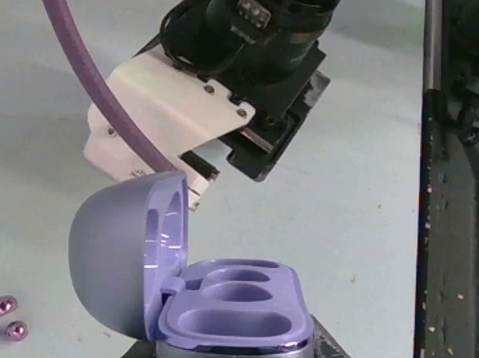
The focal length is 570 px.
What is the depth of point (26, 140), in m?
0.390
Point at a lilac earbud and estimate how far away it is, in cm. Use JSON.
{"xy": [13, 332], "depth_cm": 34.3}
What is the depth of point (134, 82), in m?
0.248
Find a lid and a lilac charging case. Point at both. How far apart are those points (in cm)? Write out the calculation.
Lid: pixel (130, 230), depth ≈ 9.2 cm
Lilac charging case: pixel (217, 310), depth ≈ 9.7 cm
Gap across the image ≈ 1.9 cm
Depth gap = 9.7 - 9.2 = 0.5 cm
Distance = sqrt(gap across the image^2 + depth gap^2) = sqrt(1.9^2 + 0.5^2) = 2.0 cm
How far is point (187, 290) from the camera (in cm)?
10.6
